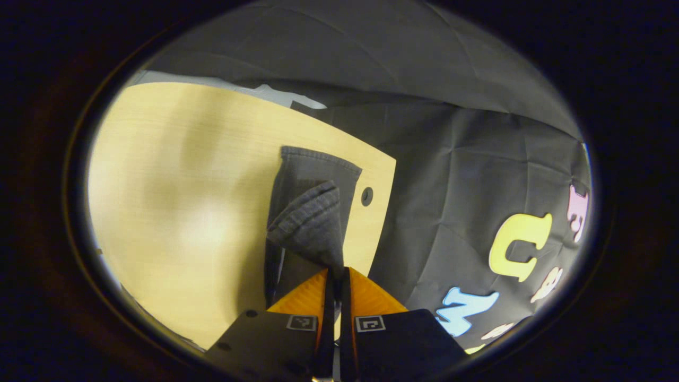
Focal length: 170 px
- Please compute the straight-line distance between the surface at column 475, row 152 and the surface at column 455, row 182. (in cm) Answer in JSON.
- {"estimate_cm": 21.4}
- Please compute the straight-line distance between the surface at column 389, row 111 and the black cloth wall at column 450, row 175. (in cm) Answer in JSON.
- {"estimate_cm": 62.9}
- Please compute the straight-line distance between the surface at column 286, row 77 and the surface at column 432, row 223. (in cm) Answer in JSON.
- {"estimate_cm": 116.4}
- Please compute the straight-line distance between the surface at column 399, row 141 and the surface at column 391, row 299. (in cm) Answer in JSON.
- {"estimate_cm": 94.7}
- Is the black cloth wall at column 450, row 175 less than 40 centimeters away from where the picture was taken? Answer in JSON.
- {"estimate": false}
- Find the distance between the surface at column 432, row 223 and the camera. (in cm) Answer in JSON.
- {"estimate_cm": 67.4}
- The surface at column 389, row 111 and the surface at column 286, row 77: which one is nearer to the camera? Answer in JSON.
- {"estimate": "surface at column 286, row 77"}
